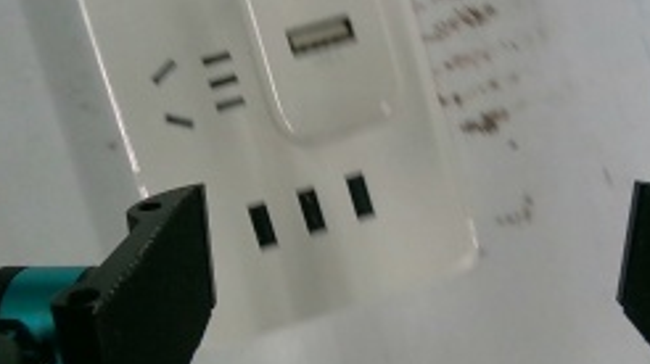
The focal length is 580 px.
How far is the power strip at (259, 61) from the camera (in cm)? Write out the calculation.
Actual size ~ 8.4 cm
Endpoints: (112, 104), (414, 16)
Size in pixels = sqrt((414 - 112)**2 + (104 - 16)**2) = 315 px
Distance = focal length * actual size / size in pixels = 580 * 8.4 / 315 = 15.5 cm
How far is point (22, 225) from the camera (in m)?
0.177
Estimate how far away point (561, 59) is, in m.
0.192
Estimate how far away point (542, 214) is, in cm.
19.3
